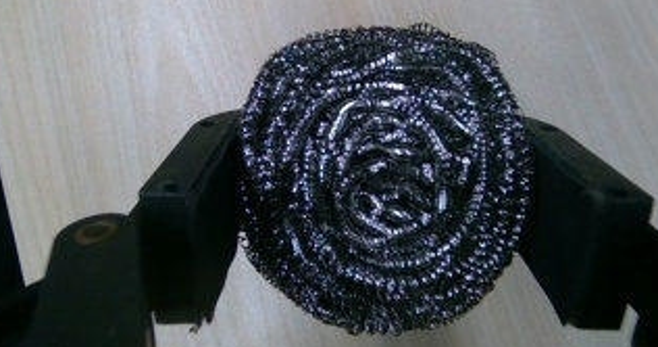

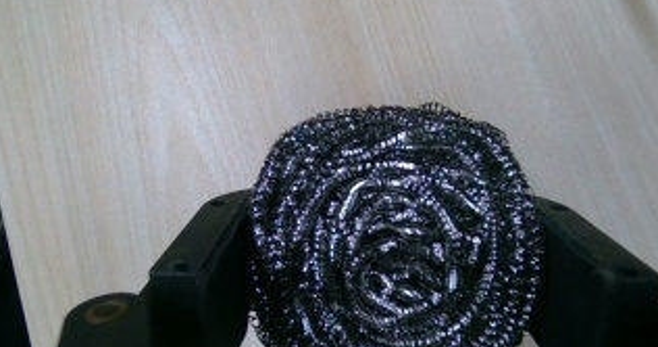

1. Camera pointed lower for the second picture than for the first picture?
No
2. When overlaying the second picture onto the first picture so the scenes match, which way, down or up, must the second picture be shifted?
Up
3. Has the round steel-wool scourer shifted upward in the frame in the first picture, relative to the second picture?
Yes
